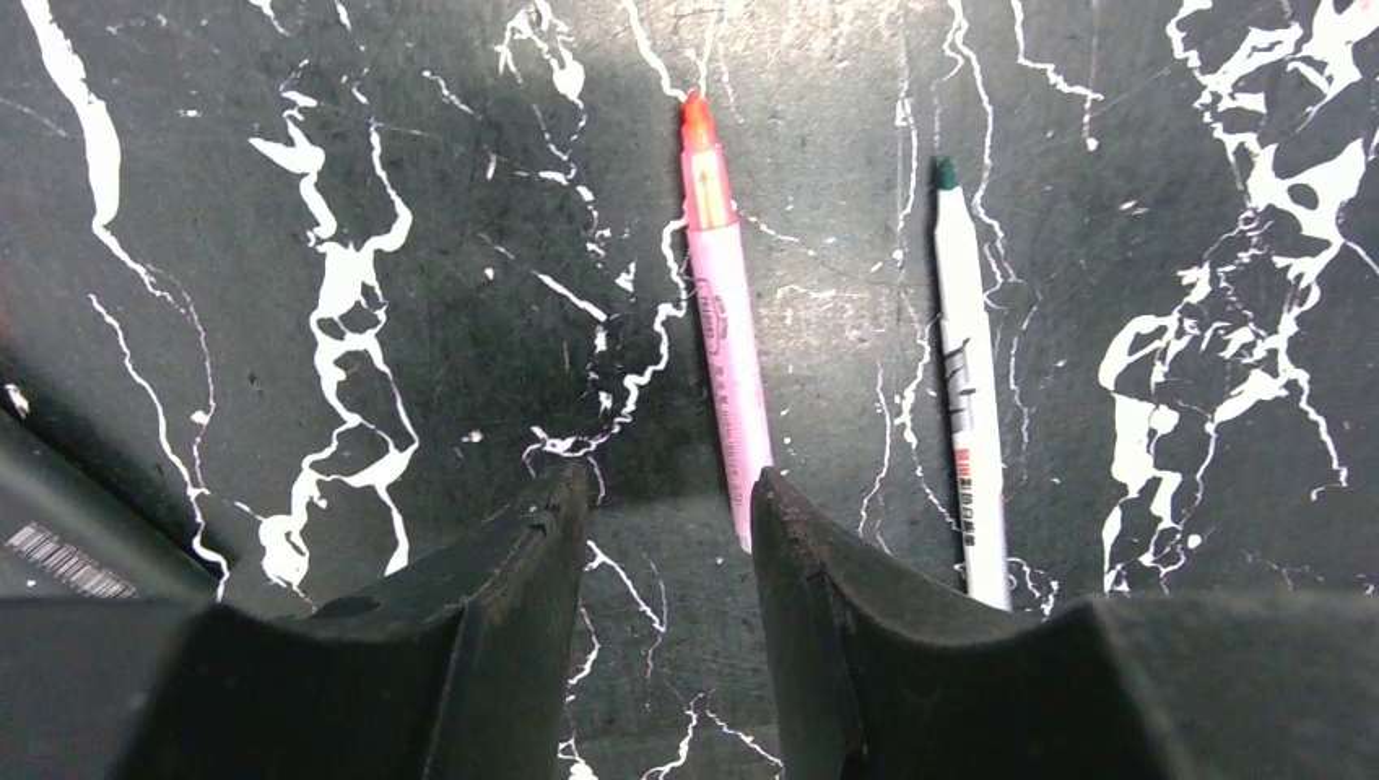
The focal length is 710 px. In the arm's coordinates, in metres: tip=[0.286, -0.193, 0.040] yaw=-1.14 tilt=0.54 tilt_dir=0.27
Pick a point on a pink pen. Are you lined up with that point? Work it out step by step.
Pink pen: pixel (711, 215)
Spot straight below the gripper: (658, 439)
Error right in the picture ≈ 0.010 m
Error up in the picture ≈ 0.054 m
Picture right, in the arm's axes = (cos(yaw), sin(yaw)) = (cos(-1.14), sin(-1.14)) = (0.418, -0.909)
Picture up, in the arm's axes = (-sin(yaw), cos(yaw)) = (0.909, 0.418)
Move = error right * picture right + error up * picture up = 0.010 * (0.418, -0.909) + 0.054 * (0.909, 0.418) = (0.053, 0.013) m
Target = tip + move = (0.286, -0.193) + (0.053, 0.013) = (0.339, -0.180) m
Distance to move = sqrt(0.053^2 + 0.013^2) = 0.055 m
Lined up (within 0.02 m)? 0.055 >= 0.02, so no
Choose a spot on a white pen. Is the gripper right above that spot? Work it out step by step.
White pen: pixel (970, 361)
Spot straight below the gripper: (658, 439)
Error right in the picture ≈ 0.071 m
Error up in the picture ≈ 0.021 m
Picture right, in the arm's axes = (cos(yaw), sin(yaw)) = (cos(-1.14), sin(-1.14)) = (0.418, -0.909)
Picture up, in the arm's axes = (-sin(yaw), cos(yaw)) = (0.909, 0.418)
Move = error right * picture right + error up * picture up = 0.071 * (0.418, -0.909) + 0.021 * (0.909, 0.418) = (0.049, -0.056) m
Target = tip + move = (0.286, -0.193) + (0.049, -0.056) = (0.335, -0.249) m
Distance to move = sqrt(0.049^2 + (-0.056)^2) = 0.074 m
Lined up (within 0.02 m)? 0.074 >= 0.02, so no
